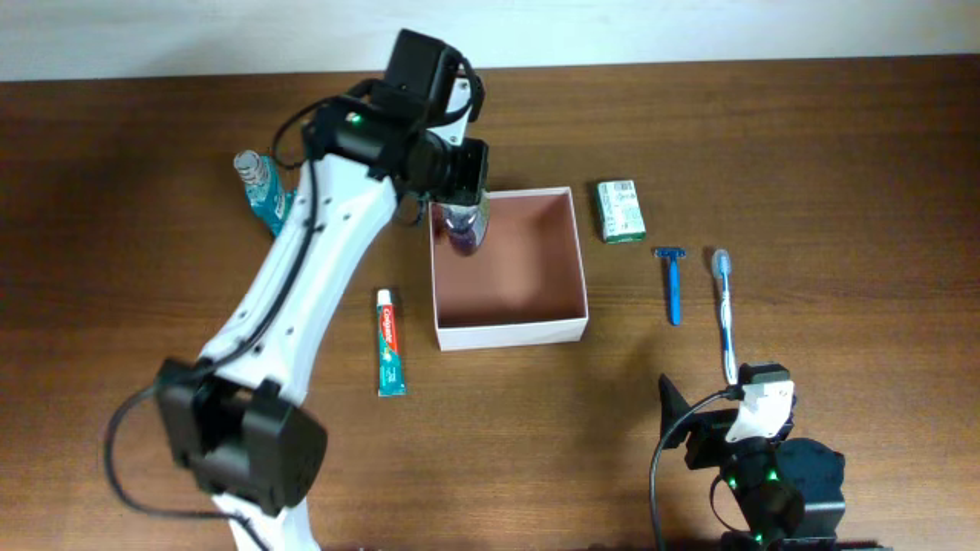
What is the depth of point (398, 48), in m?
0.57
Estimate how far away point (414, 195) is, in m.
0.70
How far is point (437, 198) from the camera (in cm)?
69.6
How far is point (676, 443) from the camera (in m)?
0.74
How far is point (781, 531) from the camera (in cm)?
61.0
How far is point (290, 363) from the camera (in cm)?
45.4
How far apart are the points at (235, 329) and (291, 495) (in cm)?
12.4
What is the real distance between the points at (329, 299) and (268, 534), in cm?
20.4
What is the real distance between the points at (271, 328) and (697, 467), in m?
0.49
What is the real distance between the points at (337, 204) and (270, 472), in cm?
18.6
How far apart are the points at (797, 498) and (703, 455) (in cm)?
14.0
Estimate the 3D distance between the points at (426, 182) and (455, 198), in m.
0.06
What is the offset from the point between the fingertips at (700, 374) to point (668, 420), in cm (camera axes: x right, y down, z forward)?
-4.5, 4.6, -3.3
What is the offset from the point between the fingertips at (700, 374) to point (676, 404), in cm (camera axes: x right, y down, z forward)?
-4.7, 2.2, -7.2
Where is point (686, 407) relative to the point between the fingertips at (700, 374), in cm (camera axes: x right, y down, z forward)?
-3.8, 2.4, -7.7
